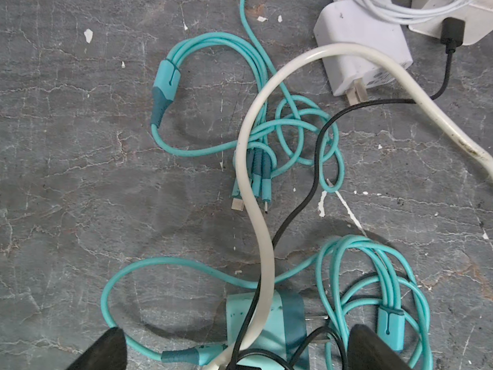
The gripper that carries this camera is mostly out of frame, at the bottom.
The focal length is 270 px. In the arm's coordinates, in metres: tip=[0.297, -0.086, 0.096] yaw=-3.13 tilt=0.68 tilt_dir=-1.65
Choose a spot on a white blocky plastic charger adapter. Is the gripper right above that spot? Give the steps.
White blocky plastic charger adapter: at (345, 22)
Going straight down, the gripper lands at: (230, 310)
Error right in the image ≈ 0.077 m
Error up in the image ≈ 0.172 m
Image right, in the arm's axes = (cos(yaw), sin(yaw)) = (cos(-3.13), sin(-3.13)) = (-1.000, -0.012)
Image up, in the arm's axes = (-sin(yaw), cos(yaw)) = (0.012, -1.000)
Move = error right * image right + error up * image up = 0.077 * (-1.000, -0.012) + 0.172 * (0.012, -1.000) = (-0.075, -0.173) m
Goal = tip + move = (0.297, -0.086) + (-0.075, -0.173) = (0.222, -0.259) m
Length of the move = sqrt((-0.075)^2 + (-0.173)^2) = 0.189 m
Lined up (within 0.02 m)? 0.189 >= 0.02, so no
